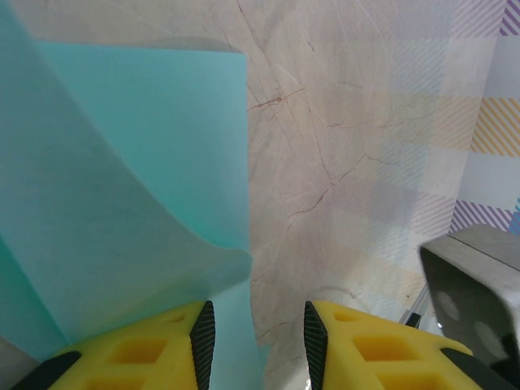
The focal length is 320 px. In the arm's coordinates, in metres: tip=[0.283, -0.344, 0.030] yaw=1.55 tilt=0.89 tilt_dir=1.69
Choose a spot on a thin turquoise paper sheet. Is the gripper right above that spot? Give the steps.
Thin turquoise paper sheet: pixel (123, 142)
Spot straight below the gripper: (220, 296)
Offset right in the image ≈ -0.026 m
Offset up in the image ≈ 0.053 m
Image right, in the arm's axes = (cos(yaw), sin(yaw)) = (cos(1.55), sin(1.55)) = (0.021, 1.000)
Image up, in the arm's axes = (-sin(yaw), cos(yaw)) = (-1.000, 0.021)
Move = offset right * image right + offset up * image up = -0.026 * (0.021, 1.000) + 0.053 * (-1.000, 0.021) = (-0.054, -0.025) m
Target = tip + move = (0.283, -0.344) + (-0.054, -0.025) = (0.229, -0.369) m
Length of the move = sqrt((-0.054)^2 + (-0.025)^2) = 0.060 m
Lined up (within 0.02 m)? 0.060 >= 0.02, so no
